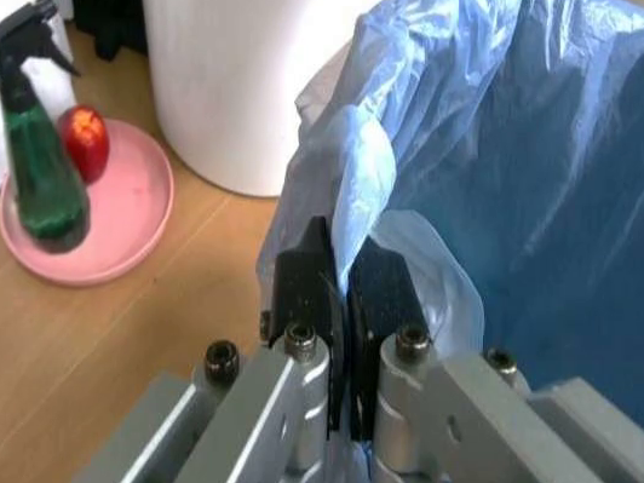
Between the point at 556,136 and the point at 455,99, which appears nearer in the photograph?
the point at 455,99

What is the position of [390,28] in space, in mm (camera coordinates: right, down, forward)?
(23, -54, 133)

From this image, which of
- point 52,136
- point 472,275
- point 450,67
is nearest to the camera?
point 450,67

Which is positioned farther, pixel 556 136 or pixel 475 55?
pixel 556 136

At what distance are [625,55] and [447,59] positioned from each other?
3.22 inches

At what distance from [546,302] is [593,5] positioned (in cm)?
14.0

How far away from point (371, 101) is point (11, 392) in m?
0.480

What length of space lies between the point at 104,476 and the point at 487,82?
17.4 centimetres

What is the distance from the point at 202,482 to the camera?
60 mm

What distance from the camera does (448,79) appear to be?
0.513 feet

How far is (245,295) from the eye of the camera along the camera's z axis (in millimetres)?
536

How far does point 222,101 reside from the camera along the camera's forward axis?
0.515 meters

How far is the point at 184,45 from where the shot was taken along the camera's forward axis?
0.488 m

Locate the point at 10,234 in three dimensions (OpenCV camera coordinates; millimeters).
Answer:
(-387, -7, 467)

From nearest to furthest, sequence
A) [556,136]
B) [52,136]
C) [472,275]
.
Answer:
[556,136]
[472,275]
[52,136]

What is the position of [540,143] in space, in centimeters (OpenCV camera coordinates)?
(10.6, -3.6, 19.6)

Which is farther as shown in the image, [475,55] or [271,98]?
[271,98]

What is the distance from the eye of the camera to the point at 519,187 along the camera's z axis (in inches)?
8.54

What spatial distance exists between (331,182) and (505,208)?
149 mm

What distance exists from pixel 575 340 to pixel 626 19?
143 millimetres

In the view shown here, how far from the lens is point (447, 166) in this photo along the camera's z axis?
21.8 centimetres

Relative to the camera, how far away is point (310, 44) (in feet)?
1.533

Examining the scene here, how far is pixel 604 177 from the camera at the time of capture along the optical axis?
203mm
